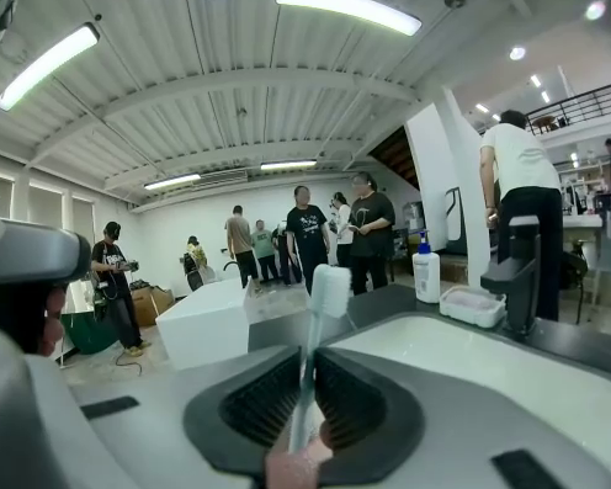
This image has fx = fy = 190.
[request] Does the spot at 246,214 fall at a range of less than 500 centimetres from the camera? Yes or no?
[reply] Yes
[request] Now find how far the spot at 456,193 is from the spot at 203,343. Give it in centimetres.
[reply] 342.1 centimetres
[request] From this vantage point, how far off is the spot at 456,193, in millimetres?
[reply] 2209 millimetres
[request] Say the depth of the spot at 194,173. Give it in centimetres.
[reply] 305.3 centimetres
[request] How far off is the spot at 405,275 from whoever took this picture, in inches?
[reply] 109.2 inches
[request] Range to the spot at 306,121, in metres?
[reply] 2.632 metres
